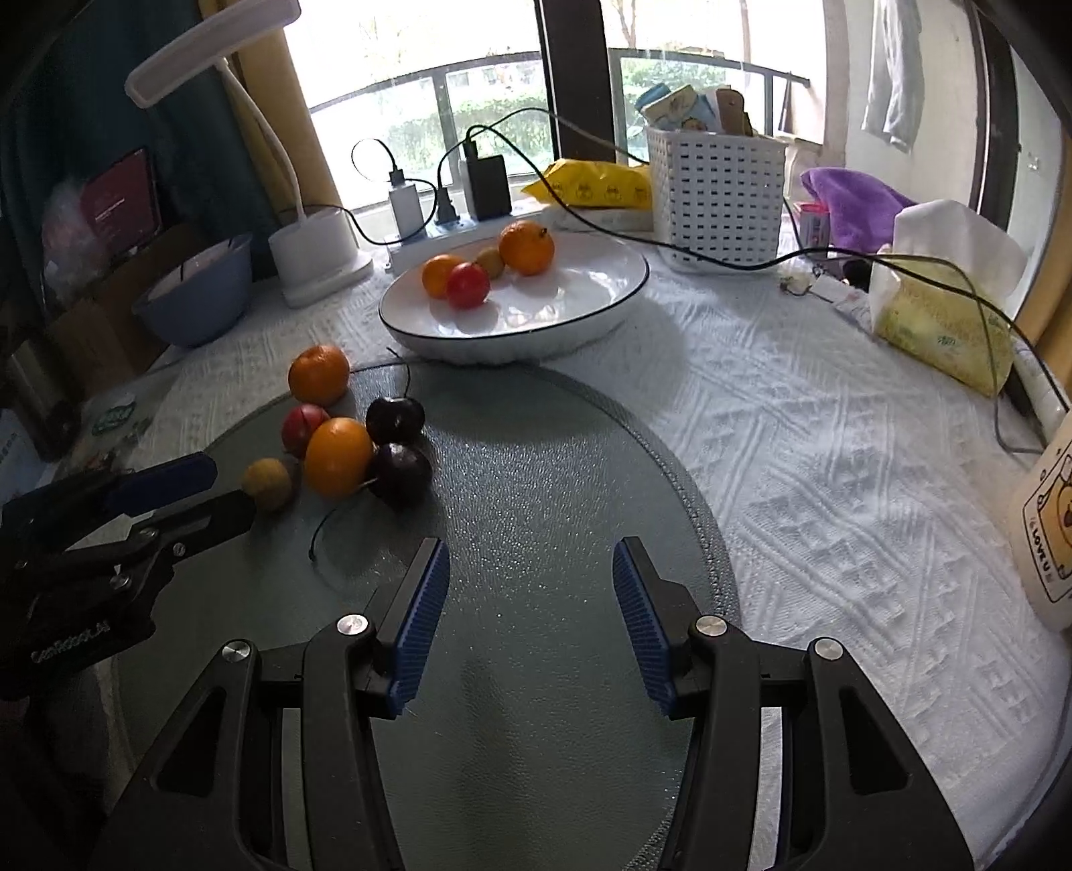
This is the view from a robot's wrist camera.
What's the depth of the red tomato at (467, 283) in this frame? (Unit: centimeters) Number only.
25.2
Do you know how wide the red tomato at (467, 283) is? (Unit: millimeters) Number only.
29
